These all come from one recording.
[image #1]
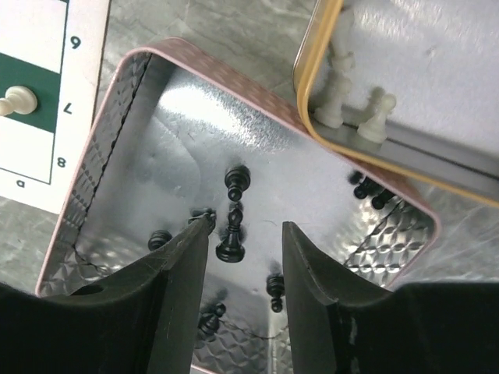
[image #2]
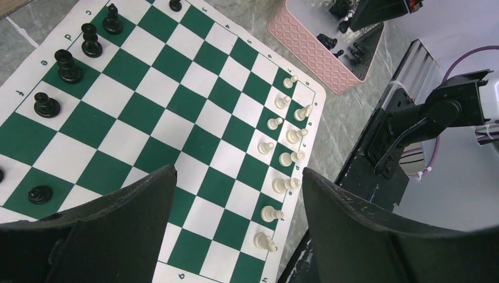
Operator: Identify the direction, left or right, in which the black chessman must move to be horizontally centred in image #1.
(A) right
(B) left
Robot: B
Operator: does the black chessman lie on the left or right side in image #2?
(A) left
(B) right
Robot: A
